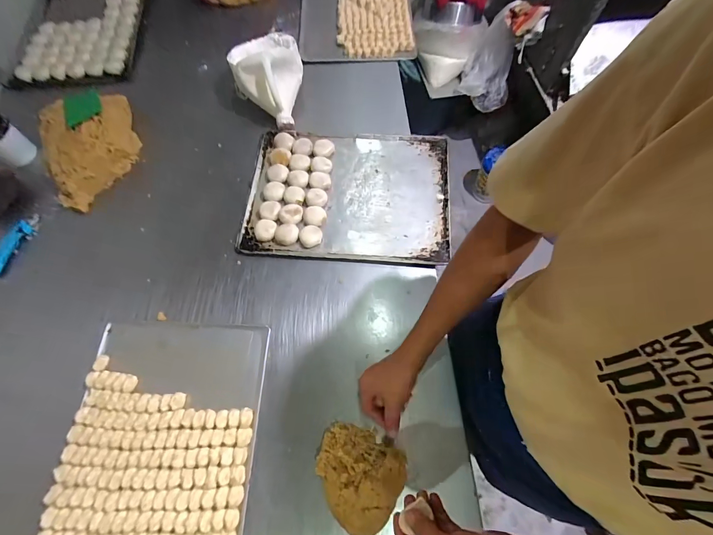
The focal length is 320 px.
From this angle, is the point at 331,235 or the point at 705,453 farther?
the point at 331,235

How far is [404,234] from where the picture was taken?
28.43 inches

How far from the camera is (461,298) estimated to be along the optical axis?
479 mm

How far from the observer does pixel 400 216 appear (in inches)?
29.16

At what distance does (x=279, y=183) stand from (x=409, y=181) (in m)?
0.31

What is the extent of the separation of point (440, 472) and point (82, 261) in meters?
0.91

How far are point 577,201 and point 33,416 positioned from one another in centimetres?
107.3

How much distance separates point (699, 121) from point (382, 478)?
0.56 meters

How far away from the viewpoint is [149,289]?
0.81m

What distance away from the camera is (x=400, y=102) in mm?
1057

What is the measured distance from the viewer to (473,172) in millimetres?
1832

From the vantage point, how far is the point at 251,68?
2.490 feet

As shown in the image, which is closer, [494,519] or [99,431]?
[99,431]

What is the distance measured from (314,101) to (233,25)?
431mm

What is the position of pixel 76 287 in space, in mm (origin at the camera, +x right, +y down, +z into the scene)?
(-678, 49, 781)

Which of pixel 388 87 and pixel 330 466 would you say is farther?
pixel 388 87

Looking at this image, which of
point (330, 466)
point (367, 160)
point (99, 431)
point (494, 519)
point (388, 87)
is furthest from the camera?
point (494, 519)

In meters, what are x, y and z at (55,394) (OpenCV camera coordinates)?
(-0.684, 0.290, 0.733)

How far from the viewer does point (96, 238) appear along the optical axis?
775mm

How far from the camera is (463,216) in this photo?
70.22 inches

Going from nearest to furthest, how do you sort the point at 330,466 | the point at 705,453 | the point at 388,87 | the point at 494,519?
the point at 705,453
the point at 330,466
the point at 388,87
the point at 494,519

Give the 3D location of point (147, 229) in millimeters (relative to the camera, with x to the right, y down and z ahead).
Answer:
(-510, -93, 788)

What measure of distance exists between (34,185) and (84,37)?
20.24 inches
